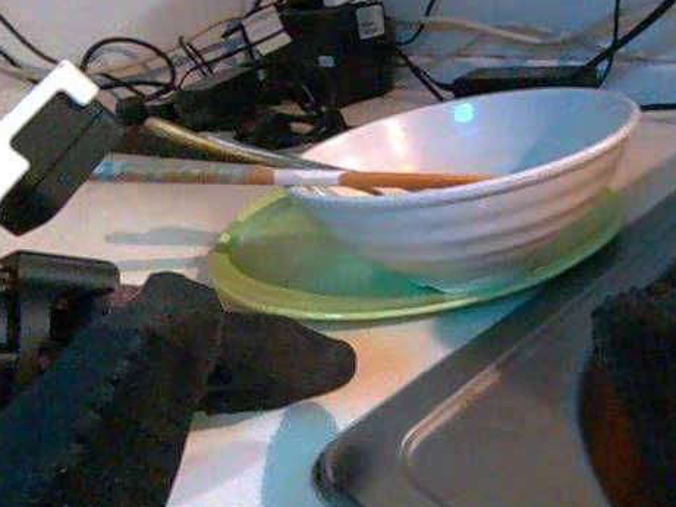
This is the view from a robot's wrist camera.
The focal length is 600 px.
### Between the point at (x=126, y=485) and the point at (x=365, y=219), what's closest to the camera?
point at (x=126, y=485)

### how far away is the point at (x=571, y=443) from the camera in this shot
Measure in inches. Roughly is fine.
8

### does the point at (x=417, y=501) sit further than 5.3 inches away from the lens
yes

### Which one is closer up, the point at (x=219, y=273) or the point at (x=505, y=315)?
point at (x=505, y=315)

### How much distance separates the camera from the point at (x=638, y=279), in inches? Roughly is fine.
11

